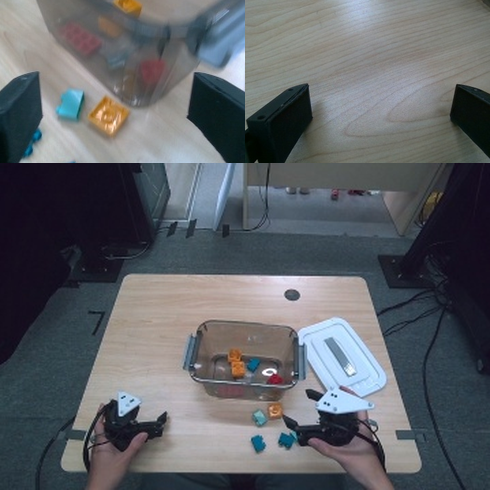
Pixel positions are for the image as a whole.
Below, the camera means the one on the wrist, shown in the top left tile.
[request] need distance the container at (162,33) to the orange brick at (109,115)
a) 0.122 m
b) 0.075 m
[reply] a) 0.122 m
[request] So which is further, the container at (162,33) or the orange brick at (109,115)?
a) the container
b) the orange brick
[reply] b) the orange brick
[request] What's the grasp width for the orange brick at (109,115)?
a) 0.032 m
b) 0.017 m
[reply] a) 0.032 m
